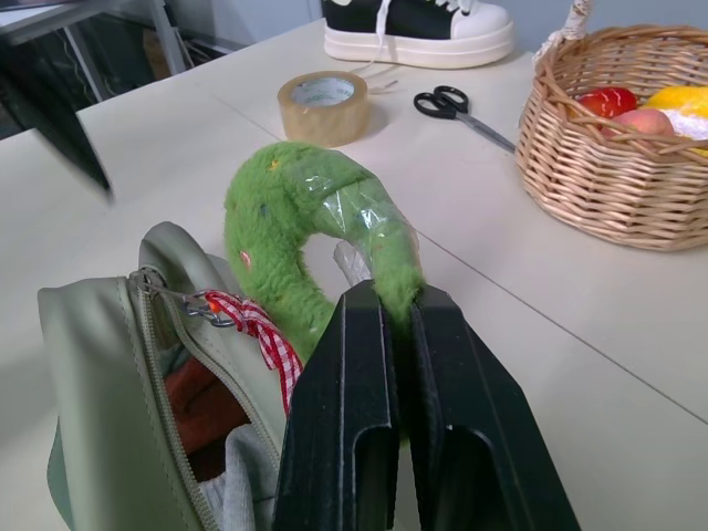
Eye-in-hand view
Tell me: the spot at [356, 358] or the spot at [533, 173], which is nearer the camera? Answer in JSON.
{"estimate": "spot at [356, 358]"}
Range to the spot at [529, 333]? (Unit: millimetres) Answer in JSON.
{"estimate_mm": 308}
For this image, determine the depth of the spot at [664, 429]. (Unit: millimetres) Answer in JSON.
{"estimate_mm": 256}
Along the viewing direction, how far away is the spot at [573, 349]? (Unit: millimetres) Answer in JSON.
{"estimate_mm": 296}
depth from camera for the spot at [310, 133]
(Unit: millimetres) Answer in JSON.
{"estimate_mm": 474}
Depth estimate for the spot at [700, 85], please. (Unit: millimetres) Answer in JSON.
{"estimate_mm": 392}
